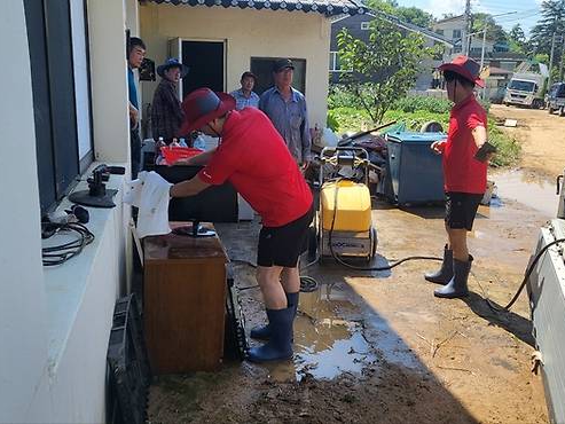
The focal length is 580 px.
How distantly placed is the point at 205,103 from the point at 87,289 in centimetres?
158

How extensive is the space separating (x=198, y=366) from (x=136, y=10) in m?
4.85

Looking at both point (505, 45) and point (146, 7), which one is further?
point (505, 45)

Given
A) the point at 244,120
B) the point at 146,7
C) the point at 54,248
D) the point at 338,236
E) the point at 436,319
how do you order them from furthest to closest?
the point at 146,7 → the point at 338,236 → the point at 436,319 → the point at 244,120 → the point at 54,248

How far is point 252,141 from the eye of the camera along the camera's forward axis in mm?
3402

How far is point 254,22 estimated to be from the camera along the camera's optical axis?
851 centimetres

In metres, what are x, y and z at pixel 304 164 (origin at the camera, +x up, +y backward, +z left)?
(0.49, -6.06, -0.23)

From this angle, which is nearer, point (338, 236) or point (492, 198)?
point (338, 236)

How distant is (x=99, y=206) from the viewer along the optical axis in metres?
2.97

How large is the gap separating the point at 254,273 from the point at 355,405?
2.26 metres

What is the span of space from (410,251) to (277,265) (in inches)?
116

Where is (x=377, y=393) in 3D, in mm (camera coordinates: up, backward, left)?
(-1105, -3552, -579)

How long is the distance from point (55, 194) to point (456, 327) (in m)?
3.13

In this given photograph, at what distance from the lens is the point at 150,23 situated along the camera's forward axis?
327 inches

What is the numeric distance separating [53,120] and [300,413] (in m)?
2.04

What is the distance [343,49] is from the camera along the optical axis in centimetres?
1414

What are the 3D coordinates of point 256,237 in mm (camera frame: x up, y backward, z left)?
(-289, -6538, 296)

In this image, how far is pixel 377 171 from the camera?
8781mm

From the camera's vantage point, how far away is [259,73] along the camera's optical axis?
346 inches

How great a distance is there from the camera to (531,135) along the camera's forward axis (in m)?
20.4

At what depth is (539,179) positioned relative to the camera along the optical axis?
482 inches

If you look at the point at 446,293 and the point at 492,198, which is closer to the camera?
the point at 446,293

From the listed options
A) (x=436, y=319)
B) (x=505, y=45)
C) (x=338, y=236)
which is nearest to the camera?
(x=436, y=319)
